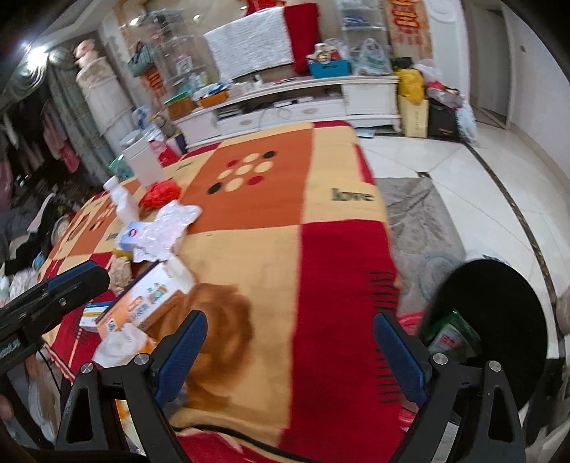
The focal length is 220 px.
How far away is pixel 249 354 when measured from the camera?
18.3 centimetres

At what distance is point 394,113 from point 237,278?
1.766m

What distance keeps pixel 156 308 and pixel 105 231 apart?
0.414m

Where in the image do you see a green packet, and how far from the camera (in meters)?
(452,335), 0.275 meters

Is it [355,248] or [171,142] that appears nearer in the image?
[355,248]

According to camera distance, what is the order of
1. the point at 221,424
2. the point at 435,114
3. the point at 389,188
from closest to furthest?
the point at 221,424, the point at 389,188, the point at 435,114

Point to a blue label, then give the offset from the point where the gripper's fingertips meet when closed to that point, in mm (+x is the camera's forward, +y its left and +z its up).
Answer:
(130, 235), offset (152, 247, 65)

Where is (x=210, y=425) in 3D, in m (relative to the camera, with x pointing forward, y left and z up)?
(0.138, 0.066, -0.150)

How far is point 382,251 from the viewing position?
22.2 centimetres

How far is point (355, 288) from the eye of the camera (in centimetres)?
20.1

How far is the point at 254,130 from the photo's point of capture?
5.392 feet

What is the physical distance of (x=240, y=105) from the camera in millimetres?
1570

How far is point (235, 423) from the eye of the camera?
0.134 m

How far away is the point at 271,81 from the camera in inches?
60.26

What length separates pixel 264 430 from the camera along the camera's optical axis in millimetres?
130

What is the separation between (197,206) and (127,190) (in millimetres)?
481

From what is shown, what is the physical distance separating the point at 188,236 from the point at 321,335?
0.239 meters

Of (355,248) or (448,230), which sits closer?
(355,248)

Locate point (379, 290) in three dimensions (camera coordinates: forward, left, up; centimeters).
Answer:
(19.4, -8.8, -3.6)

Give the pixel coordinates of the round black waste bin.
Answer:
(499,321)
